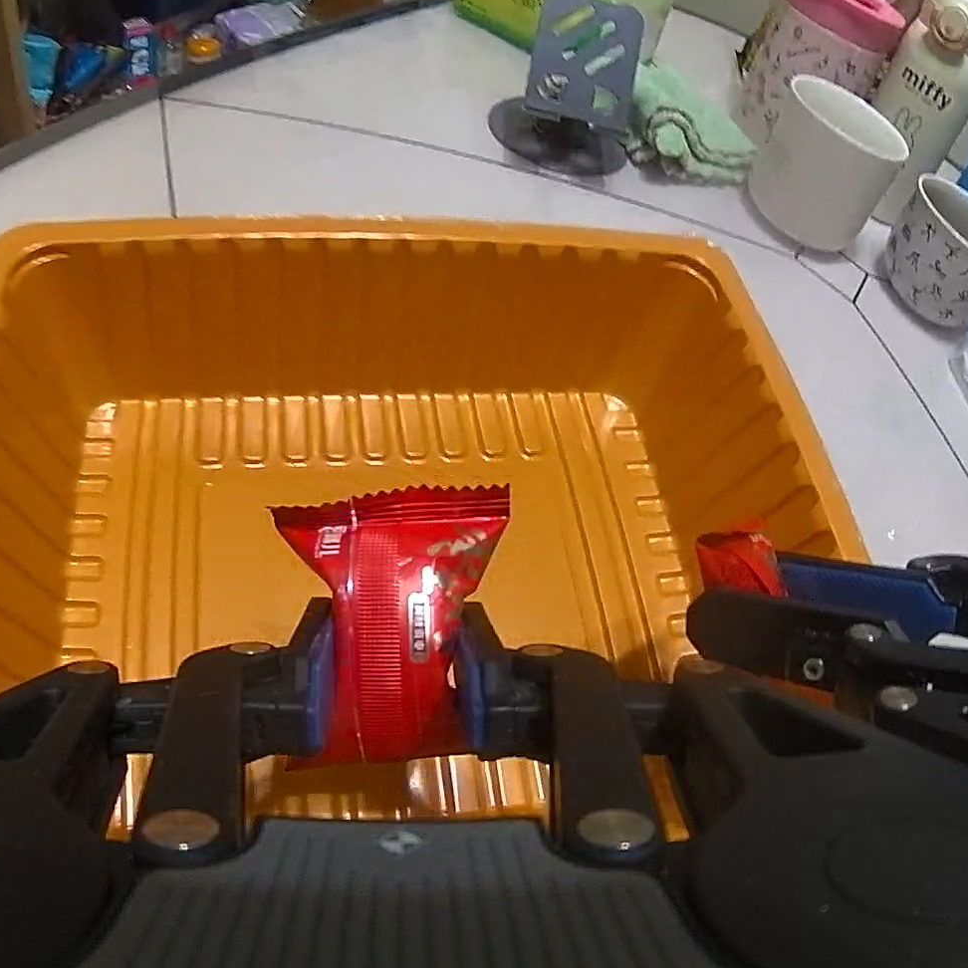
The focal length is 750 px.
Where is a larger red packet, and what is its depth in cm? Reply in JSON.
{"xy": [394, 592], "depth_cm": 14.1}
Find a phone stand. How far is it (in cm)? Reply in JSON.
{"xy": [569, 86], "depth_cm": 36.7}
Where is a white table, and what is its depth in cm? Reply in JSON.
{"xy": [321, 163], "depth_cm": 37.5}
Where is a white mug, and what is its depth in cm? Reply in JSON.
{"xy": [827, 173], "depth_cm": 35.1}
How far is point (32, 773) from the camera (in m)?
0.064
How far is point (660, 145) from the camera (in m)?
0.387
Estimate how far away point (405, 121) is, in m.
0.411
